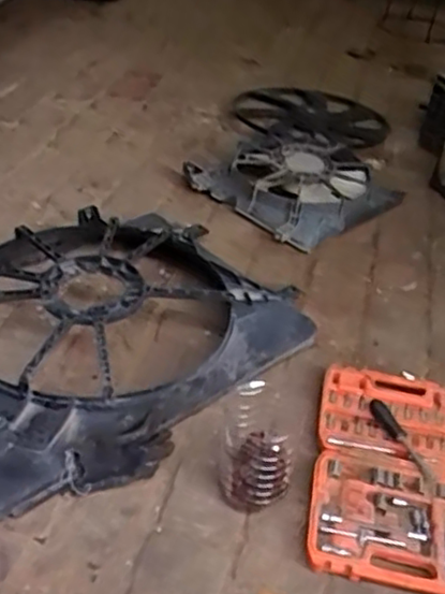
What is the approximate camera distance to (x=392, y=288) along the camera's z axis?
1.39 metres

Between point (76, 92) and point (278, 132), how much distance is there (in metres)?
0.62

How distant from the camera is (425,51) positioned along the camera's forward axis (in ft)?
8.36

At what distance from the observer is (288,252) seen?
4.772 ft

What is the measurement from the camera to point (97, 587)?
2.751 feet

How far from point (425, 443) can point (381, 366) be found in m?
0.21

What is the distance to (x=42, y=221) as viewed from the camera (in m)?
1.50

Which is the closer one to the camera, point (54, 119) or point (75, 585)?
point (75, 585)

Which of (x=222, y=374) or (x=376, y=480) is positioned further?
(x=222, y=374)

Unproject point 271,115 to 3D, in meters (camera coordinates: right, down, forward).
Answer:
(0.143, -0.521, 2.018)

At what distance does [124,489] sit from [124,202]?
80.9cm

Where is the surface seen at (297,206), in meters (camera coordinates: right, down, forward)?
(0.164, -0.195, 1.517)

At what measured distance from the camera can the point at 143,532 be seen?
2.947 ft

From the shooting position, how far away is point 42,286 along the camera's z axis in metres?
1.12

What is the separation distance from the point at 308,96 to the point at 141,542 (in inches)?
63.02

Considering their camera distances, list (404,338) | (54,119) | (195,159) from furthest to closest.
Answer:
(54,119) → (195,159) → (404,338)

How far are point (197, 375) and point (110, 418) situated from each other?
0.491 feet

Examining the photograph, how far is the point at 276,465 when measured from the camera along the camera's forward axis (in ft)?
2.85

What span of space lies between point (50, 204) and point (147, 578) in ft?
3.00

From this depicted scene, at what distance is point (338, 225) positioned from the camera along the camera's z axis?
1523 millimetres

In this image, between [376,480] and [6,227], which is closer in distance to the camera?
[376,480]

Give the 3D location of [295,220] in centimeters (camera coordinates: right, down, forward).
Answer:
(15.7, -16.3, 149.6)

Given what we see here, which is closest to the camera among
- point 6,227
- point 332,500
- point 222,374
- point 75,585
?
point 75,585
